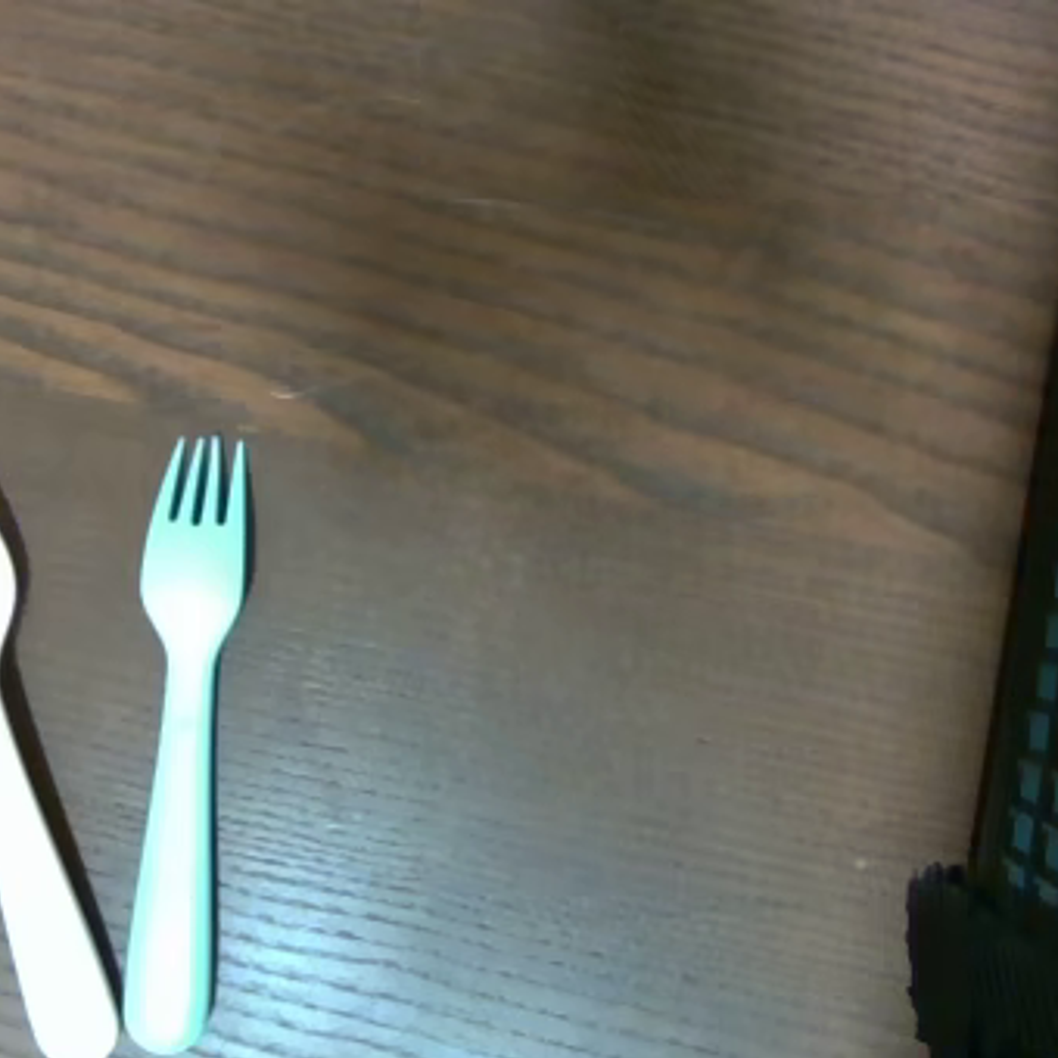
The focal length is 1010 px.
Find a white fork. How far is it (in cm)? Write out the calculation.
Position in the image: (194, 546)
Edges: (174, 1053), (198, 441)
Size in pixels = √((198 - 174)² + (1053 - 441)²) = 612 px
True size ≈ 15.9 cm
Distance = focal length · true size / size in pixels = 1010 · 15.9 / 612 = 26.2 cm
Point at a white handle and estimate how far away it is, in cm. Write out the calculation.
Position in the image: (166, 997)
Edges: (169, 658), (169, 1053)
Size in pixels = 1053 - 658 = 395 px
True size ≈ 10.3 cm
Distance = focal length · true size / size in pixels = 1010 · 10.3 / 395 = 26.3 cm
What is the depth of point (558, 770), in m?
0.265
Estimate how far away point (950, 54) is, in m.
0.264
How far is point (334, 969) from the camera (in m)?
0.266
